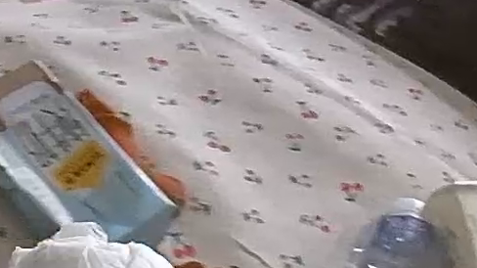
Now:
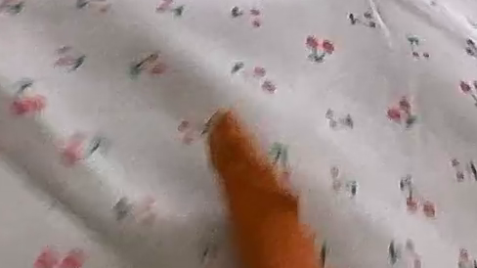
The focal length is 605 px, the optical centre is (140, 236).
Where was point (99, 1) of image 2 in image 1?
[18, 38]
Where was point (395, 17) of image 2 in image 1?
[212, 44]
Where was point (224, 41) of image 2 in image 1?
[94, 59]
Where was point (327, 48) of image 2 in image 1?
[162, 63]
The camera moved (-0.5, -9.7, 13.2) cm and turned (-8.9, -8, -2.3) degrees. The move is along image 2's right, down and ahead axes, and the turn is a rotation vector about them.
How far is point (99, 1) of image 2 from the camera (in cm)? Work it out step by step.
Same point in image 1: (18, 38)
Lens distortion: too large to triangulate
Depth ≈ 24.0 cm
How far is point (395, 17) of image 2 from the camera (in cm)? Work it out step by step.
Same point in image 1: (212, 44)
Lens distortion: too large to triangulate
Depth ≈ 25.9 cm
